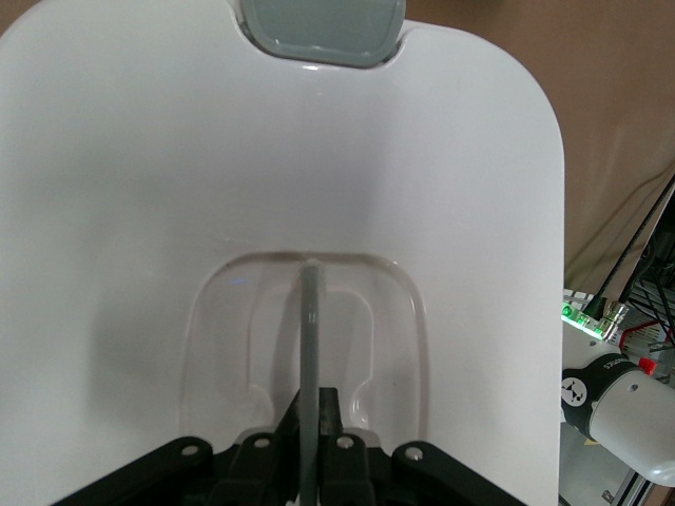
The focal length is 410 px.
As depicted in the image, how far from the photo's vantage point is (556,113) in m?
0.517

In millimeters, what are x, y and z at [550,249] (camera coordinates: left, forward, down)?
(-104, 202, -4)

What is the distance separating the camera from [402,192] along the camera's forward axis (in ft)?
0.640

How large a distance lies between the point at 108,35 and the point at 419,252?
6.40 inches

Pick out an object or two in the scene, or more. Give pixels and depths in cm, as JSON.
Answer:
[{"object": "grey clip", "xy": [322, 16], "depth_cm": 17.2}]

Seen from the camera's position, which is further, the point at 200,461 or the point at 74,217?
the point at 74,217

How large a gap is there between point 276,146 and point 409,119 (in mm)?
62

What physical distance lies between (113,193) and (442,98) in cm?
15.2

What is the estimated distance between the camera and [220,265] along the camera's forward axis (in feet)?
0.605

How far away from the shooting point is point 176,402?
0.592 ft

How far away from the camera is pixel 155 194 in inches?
6.97

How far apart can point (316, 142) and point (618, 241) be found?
674 millimetres

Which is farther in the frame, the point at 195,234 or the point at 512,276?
the point at 512,276

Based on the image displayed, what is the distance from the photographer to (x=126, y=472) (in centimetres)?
10.2

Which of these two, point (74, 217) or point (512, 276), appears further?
point (512, 276)

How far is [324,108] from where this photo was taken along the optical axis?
180mm

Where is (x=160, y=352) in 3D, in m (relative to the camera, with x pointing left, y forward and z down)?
(0.080, 0.180, 0.042)

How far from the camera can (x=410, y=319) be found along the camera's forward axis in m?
0.203
